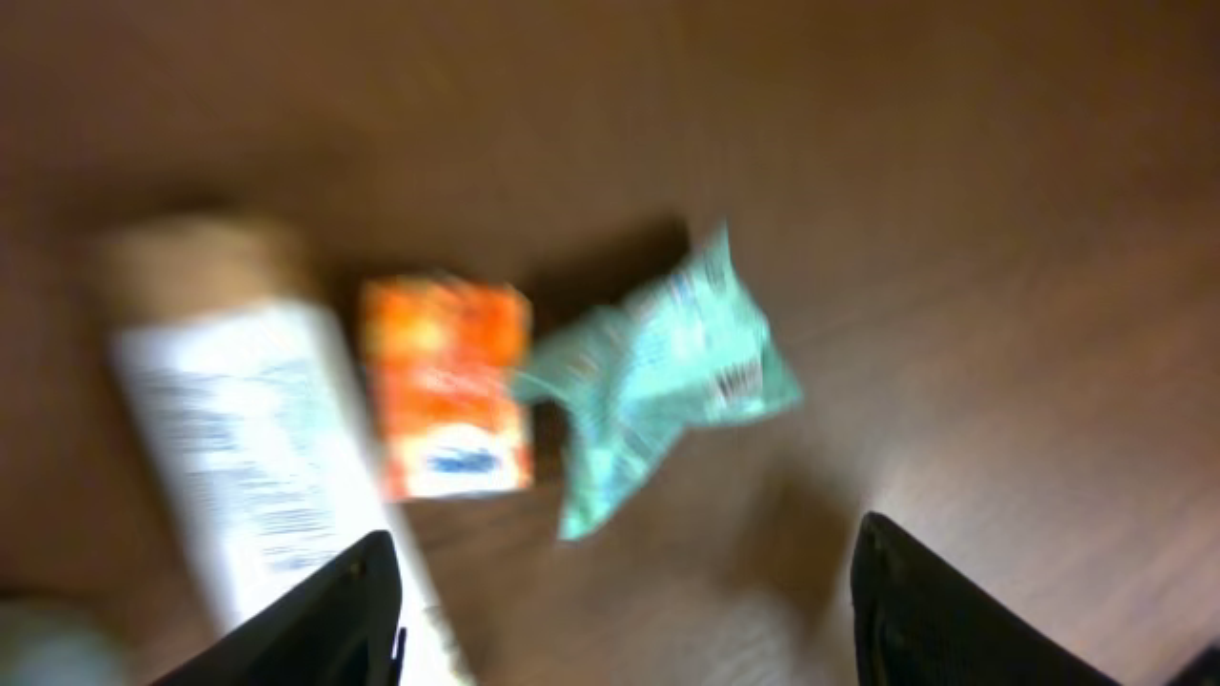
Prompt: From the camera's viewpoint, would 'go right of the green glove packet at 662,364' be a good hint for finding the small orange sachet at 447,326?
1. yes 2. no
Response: 2. no

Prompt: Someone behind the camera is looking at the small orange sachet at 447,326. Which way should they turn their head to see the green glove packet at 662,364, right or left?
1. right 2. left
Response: 1. right

